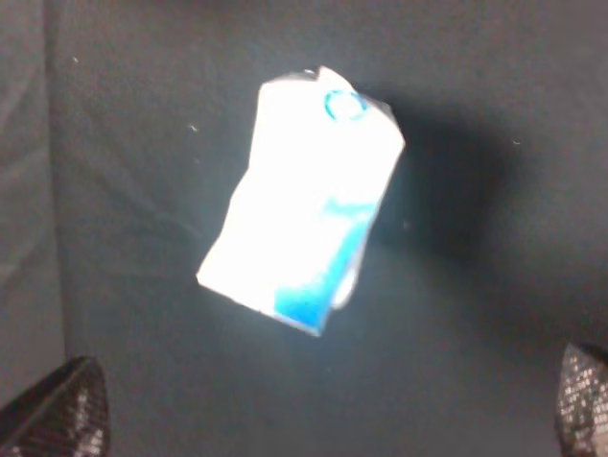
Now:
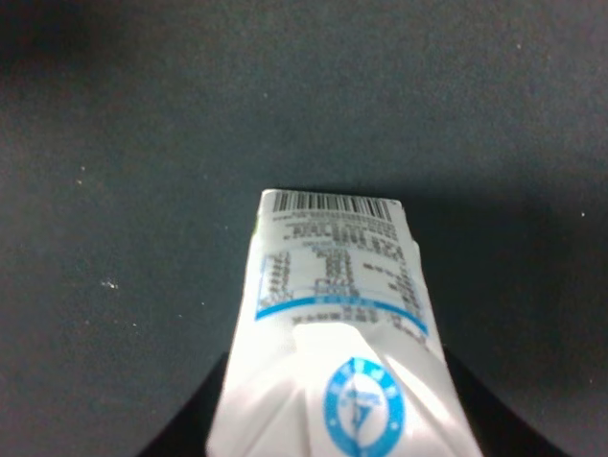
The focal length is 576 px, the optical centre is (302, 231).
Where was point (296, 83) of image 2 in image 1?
[354, 16]
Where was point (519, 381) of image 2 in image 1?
[451, 258]
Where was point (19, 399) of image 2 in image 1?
[104, 198]
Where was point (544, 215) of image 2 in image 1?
[490, 141]
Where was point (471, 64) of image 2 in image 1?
[464, 30]
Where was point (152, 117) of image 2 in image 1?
[256, 17]
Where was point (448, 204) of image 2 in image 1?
[431, 120]
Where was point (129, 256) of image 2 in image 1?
[213, 109]
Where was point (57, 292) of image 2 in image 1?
[156, 124]
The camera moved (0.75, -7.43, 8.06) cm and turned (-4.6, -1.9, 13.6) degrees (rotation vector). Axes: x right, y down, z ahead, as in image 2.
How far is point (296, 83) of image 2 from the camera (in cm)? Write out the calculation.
Match in image 1: (354, 16)
Lens distortion: small
With the camera's turn undone = (354, 16) rotated by (4.6, 1.9, -13.6) degrees = (316, -47)
Shift in y = -47 - 83 = -130 px
Pixels from centre = -47 - 231 = -278 px
Depth = (focal length × move down - pixels from centre × move ahead) / shift = (576 × (-7.43) - (-278) × 8.06) / (-130) = (-4279.68 - (-2240.68)) / (-130) = -2039 / (-130) = 15.7 cm
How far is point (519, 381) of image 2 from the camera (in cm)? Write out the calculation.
Match in image 1: (451, 258)
Lens distortion: small
With the camera's turn undone = (451, 258) rotated by (4.6, 1.9, -13.6) degrees = (468, 174)
Shift in y = 174 - 381 = -207 px
Pixels from centre = 174 - 231 = -57 px
Depth = (focal length × move down - pixels from centre × move ahead) / shift = (576 × (-7.43) - (-57) × 8.06) / (-207) = (-4279.68 - (-459.42)) / (-207) = -3820.26 / (-207) = 18.5 cm
